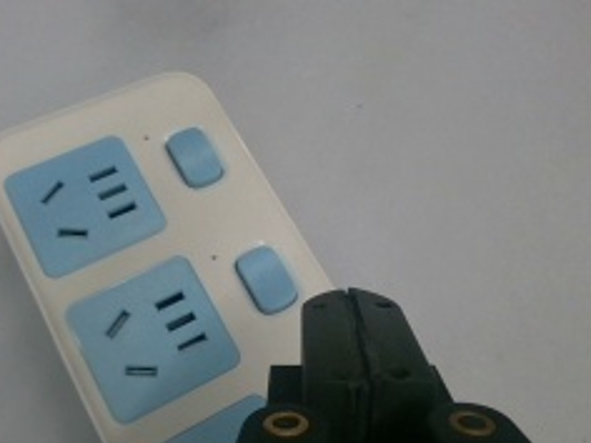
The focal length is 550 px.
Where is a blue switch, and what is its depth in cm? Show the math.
Pixel: (191, 148)
Edges: (178, 166), (214, 148)
Span in pixels = sqrt((214 - 178)^2 + (166 - 148)^2) = 40 px
Physical span: about 1.1 cm
Depth = focal length * physical span / span in pixels = 550 * 1.1 / 40 = 15.1 cm
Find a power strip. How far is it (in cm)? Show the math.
Pixel: (171, 269)
Edges: (54, 334), (290, 224)
Span in pixels = sqrt((290 - 54)^2 + (334 - 224)^2) = 260 px
Physical span: about 6.8 cm
Depth = focal length * physical span / span in pixels = 550 * 6.8 / 260 = 14.4 cm
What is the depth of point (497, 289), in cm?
18.7
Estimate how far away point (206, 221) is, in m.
0.150
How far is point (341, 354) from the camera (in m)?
0.086
